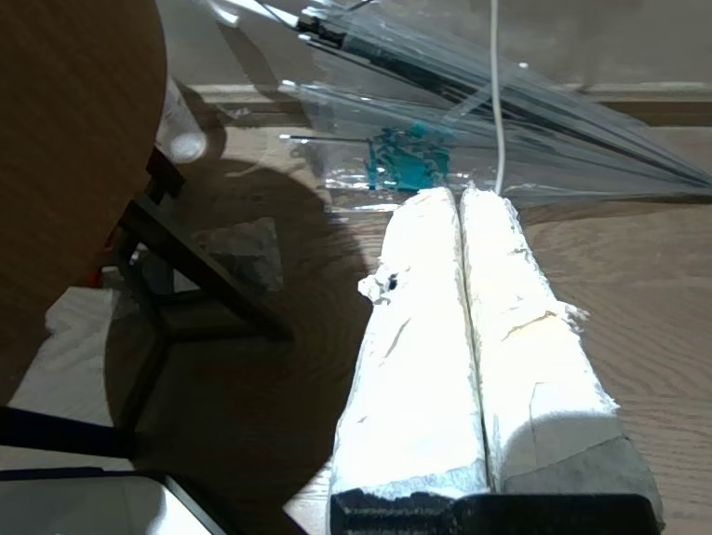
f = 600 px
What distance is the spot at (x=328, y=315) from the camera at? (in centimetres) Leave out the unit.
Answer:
77.9
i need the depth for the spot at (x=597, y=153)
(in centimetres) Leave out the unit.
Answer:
69.3
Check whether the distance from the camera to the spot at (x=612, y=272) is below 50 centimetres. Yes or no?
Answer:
no
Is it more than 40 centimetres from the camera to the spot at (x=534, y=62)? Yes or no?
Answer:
yes
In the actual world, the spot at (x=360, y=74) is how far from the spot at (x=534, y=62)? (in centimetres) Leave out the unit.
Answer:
22.0
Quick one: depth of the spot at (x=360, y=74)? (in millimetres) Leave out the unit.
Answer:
678
